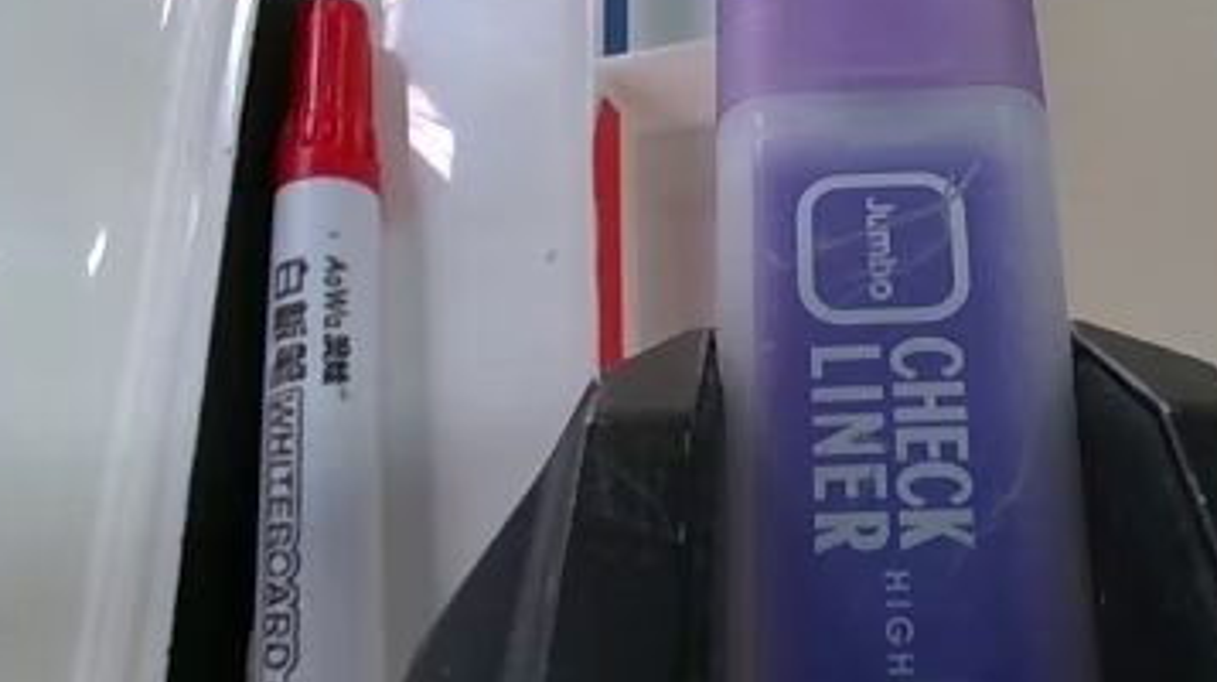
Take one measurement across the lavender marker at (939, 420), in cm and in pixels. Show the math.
True size ≈ 2.2 cm
Edge pixels: (731, 421), (1072, 420)
Size in pixels = √((1072 - 731)² + (421 - 420)²) = 341 px
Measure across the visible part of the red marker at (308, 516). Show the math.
True size ≈ 1.3 cm
Edge pixels: (260, 516), (380, 516)
Size in pixels = 380 - 260 = 120 px
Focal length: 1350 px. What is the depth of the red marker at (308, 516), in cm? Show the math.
Distance from the camera = focal length · true size / size in pixels = 1350 · 1.3 / 120 = 14.6 cm
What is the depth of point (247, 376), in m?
0.160
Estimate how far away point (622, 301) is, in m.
0.160
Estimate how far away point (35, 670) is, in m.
0.141
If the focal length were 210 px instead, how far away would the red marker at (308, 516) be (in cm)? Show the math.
Distance from the camera = focal length · true size / size in pixels = 210 · 1.3 / 120 = 2.3 cm
